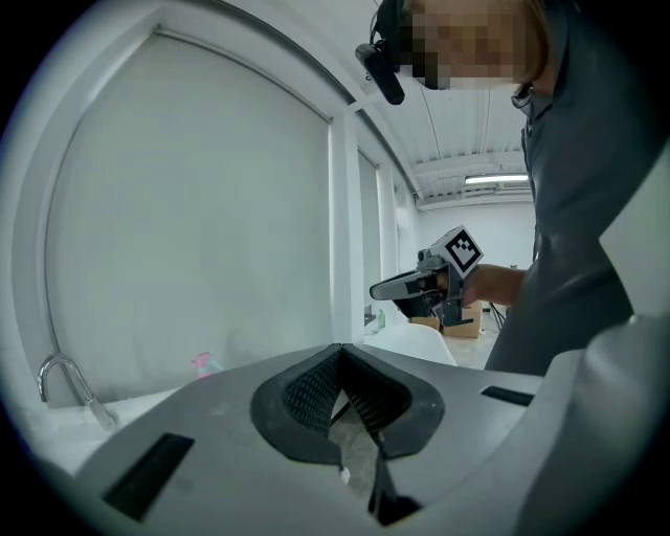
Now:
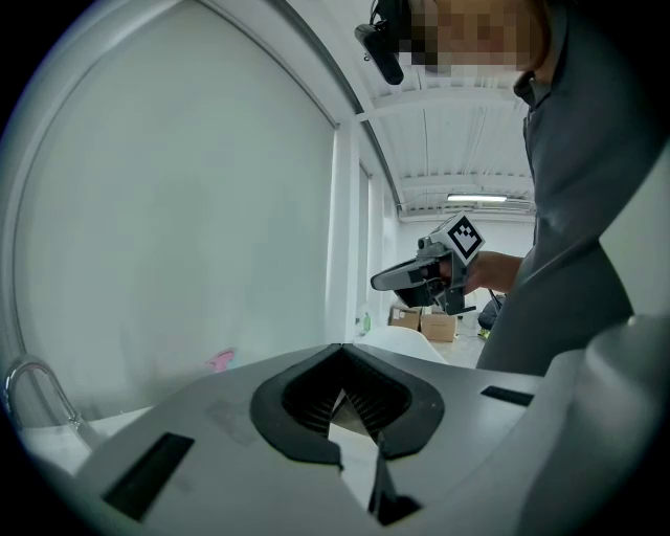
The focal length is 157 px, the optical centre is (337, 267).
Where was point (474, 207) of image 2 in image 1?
[496, 189]
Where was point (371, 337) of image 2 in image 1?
[383, 335]
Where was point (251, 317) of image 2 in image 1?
[248, 320]
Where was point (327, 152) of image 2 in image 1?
[320, 148]
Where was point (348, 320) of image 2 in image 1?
[354, 319]
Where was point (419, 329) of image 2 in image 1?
[440, 326]
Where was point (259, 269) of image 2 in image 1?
[252, 275]
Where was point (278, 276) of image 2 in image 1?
[274, 280]
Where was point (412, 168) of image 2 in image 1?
[423, 152]
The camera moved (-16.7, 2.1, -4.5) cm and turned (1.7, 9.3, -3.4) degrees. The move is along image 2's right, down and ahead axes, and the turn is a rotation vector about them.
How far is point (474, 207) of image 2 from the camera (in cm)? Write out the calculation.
Same point in image 1: (496, 189)
Lens distortion: too large to triangulate
Estimated depth: about 284.0 cm
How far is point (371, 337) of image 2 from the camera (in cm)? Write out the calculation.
Same point in image 1: (383, 335)
Lens distortion: small
Without the rotation = (383, 335) rotated by (-1.7, -9.3, 3.4) degrees = (353, 340)
Disparity in x = 353 - 371 = -18 px
Pixels from centre = 353 - 337 = 16 px
Depth = (focal length * move right - pixels from centre * move ahead) / disparity = (157 * (-16.7) - 16 * (-4.5)) / (-18) = (-2621.9 - (-72)) / (-18) = -2549.9 / (-18) = 141.7 cm
